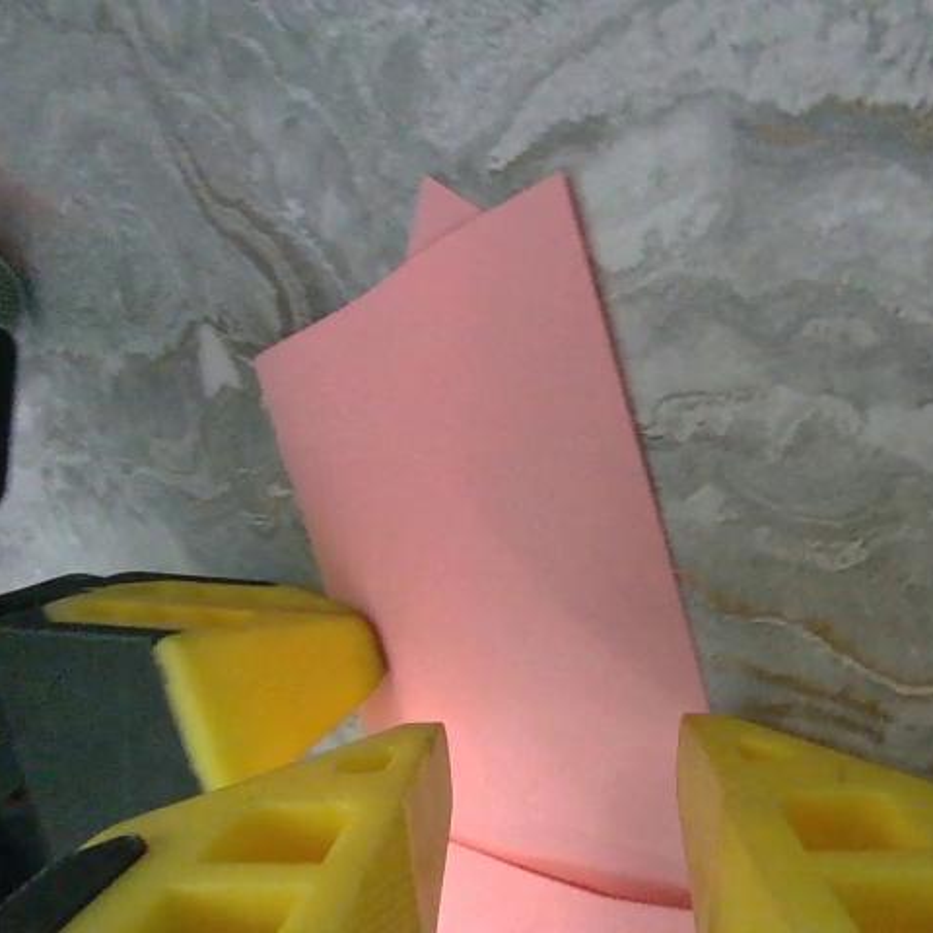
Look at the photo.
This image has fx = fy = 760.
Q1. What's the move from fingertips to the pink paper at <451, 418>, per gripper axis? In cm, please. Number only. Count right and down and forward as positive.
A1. -1.8, -2.6, 4.6

